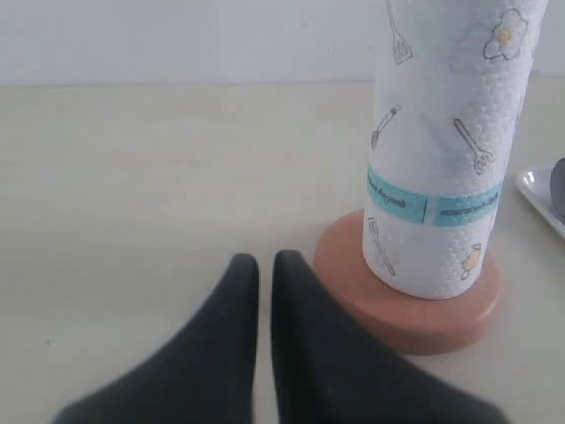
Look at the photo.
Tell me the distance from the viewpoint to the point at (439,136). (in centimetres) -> approximately 24.4cm
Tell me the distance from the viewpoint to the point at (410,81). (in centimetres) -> approximately 23.4cm
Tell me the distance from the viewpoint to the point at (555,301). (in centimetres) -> approximately 35.9cm
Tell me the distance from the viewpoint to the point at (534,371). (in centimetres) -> approximately 31.4cm
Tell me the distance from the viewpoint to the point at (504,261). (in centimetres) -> approximately 39.1cm
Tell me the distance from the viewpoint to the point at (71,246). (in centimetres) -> approximately 40.5cm
